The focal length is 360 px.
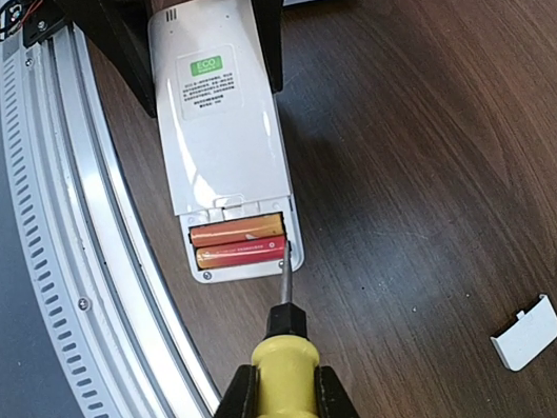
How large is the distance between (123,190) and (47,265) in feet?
0.34

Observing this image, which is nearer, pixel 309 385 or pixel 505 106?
pixel 309 385

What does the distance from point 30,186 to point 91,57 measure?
143 millimetres

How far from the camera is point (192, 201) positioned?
155mm

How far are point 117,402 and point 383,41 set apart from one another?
0.37m

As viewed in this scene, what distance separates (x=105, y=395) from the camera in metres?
0.24

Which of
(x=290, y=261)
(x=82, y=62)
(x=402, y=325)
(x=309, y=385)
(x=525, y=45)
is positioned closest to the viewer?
(x=309, y=385)

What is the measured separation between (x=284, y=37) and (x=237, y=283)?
0.20 m

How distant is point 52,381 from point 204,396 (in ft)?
0.49

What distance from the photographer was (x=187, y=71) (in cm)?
15.0

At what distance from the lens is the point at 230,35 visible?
147 millimetres

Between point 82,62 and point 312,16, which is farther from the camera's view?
point 82,62

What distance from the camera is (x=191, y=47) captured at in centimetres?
14.9

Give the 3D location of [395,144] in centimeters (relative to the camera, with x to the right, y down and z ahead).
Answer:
(8.8, -4.8, 25.5)

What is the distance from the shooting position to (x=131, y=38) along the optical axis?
0.14m

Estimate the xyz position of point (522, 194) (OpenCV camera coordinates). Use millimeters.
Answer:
(193, -10, 236)

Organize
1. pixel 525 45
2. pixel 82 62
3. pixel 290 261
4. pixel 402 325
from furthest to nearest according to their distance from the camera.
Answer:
pixel 82 62 → pixel 525 45 → pixel 402 325 → pixel 290 261

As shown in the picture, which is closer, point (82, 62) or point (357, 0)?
point (357, 0)

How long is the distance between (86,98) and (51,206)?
108mm

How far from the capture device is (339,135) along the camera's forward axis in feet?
0.86

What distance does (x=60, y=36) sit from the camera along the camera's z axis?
316 mm

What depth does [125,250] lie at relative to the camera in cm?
26.5

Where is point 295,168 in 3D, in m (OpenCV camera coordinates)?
(0.012, -0.029, 0.261)
